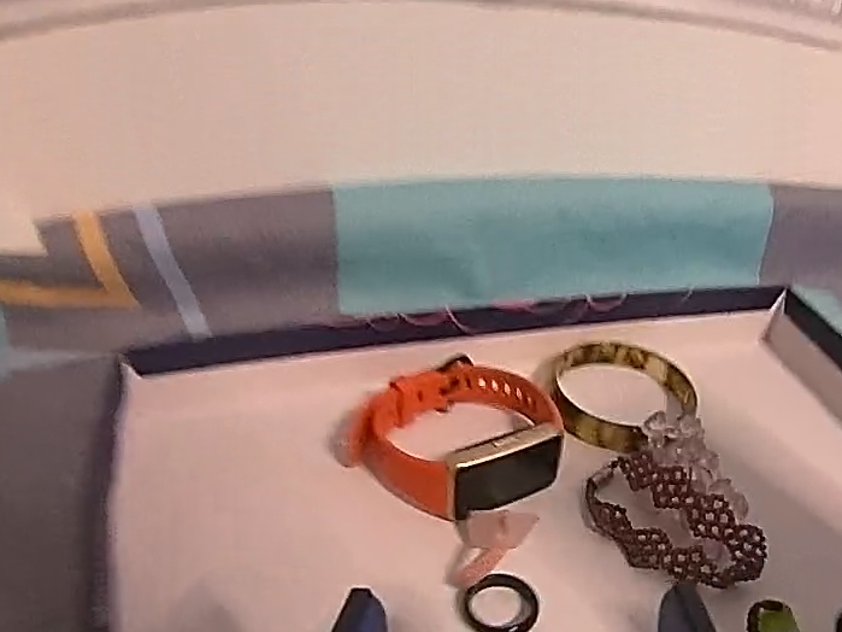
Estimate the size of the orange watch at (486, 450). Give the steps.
Physical size ≈ 6.8 cm
Endpoints: (375, 394), (550, 482)
Apparent size = √((550 − 375)² + (482 − 394)²) = 196 px
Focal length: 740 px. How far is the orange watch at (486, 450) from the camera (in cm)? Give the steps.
Distance = focal length × physical size / apparent size = 740 × 6.8 / 196 = 25.7 cm
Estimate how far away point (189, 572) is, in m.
0.209
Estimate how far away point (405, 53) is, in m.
0.312
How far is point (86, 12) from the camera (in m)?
0.243
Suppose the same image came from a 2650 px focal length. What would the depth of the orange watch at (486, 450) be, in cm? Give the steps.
Distance = focal length × physical size / apparent size = 2650 × 6.8 / 196 = 91.9 cm
